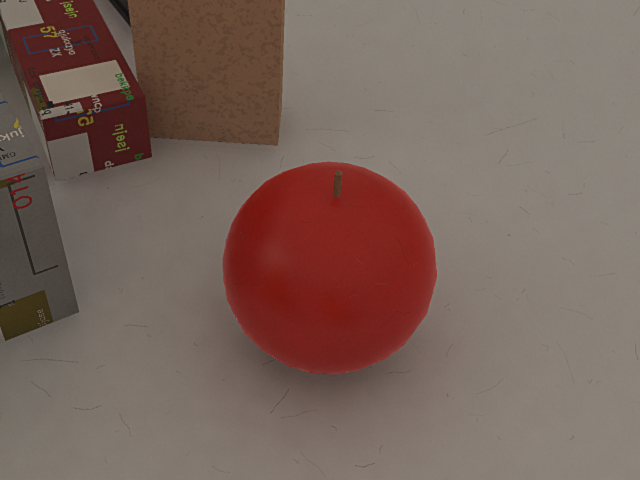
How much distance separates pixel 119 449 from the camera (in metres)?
0.29

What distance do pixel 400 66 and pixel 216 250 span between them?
16.9 centimetres

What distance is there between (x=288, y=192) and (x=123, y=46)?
8.68 inches

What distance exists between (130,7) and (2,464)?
0.628 feet

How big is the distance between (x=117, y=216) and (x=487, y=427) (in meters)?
0.18

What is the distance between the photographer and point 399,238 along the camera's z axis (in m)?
0.28

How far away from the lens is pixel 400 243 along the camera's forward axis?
0.910 feet

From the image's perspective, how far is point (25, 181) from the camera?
0.28 meters

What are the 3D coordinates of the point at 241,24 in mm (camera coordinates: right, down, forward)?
(-34, -93, 359)

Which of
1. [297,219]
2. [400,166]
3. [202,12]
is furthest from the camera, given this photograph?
[400,166]

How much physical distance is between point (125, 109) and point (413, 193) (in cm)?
13.7

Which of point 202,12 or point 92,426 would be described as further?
point 202,12

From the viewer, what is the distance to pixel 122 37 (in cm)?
46.5

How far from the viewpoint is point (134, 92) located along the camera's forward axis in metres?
0.37

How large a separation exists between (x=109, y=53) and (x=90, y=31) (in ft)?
0.07

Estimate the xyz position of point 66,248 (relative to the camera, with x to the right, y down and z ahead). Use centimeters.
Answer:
(-10.8, 0.4, 35.4)

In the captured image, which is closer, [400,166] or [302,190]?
[302,190]

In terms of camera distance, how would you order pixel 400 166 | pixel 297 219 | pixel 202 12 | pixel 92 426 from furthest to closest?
pixel 400 166
pixel 202 12
pixel 92 426
pixel 297 219

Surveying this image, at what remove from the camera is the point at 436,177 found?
1.309 ft

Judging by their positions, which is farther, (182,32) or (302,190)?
(182,32)

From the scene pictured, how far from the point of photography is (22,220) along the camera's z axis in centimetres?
28.5

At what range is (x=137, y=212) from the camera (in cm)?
37.1

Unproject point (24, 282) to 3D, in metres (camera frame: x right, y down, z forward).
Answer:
(-0.108, 0.016, 0.304)
